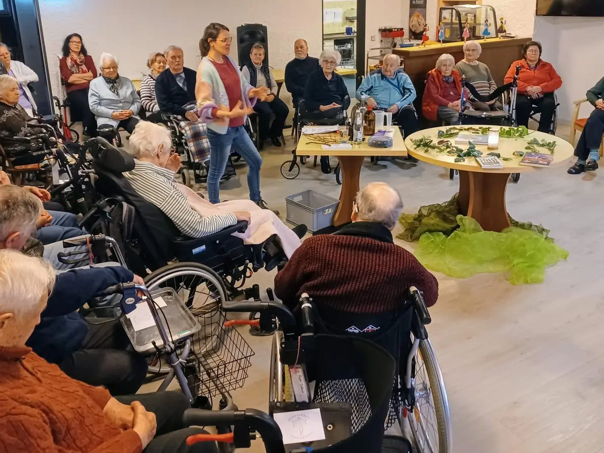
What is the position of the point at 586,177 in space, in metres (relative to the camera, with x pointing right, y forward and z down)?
(2.52, 5.24, -0.43)

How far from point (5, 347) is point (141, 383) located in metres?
0.85

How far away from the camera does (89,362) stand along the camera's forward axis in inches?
74.7

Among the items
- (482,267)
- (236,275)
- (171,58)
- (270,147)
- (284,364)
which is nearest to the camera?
(284,364)

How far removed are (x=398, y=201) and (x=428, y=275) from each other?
0.31 meters

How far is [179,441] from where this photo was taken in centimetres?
157

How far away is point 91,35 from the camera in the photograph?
6.62 metres

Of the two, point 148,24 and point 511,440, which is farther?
point 148,24

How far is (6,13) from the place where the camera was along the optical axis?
628 centimetres

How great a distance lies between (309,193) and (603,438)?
2475 mm

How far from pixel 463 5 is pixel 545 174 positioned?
3420mm

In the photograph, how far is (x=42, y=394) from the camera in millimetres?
1331

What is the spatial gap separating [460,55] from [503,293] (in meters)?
4.04

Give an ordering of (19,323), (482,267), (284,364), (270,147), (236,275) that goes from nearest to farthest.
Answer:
1. (19,323)
2. (284,364)
3. (236,275)
4. (482,267)
5. (270,147)

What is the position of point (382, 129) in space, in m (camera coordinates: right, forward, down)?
(0.61, 4.47, -0.74)

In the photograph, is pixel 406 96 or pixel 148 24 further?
pixel 148 24

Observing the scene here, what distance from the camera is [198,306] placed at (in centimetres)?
308

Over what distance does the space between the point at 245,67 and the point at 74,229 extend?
3.90m

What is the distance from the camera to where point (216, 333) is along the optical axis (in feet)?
8.24

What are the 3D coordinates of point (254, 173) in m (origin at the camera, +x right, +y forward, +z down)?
(-0.35, 4.33, -0.39)

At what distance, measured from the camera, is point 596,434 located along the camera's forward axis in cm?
229

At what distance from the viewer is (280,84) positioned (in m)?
6.97

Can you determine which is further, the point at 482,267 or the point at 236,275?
the point at 482,267
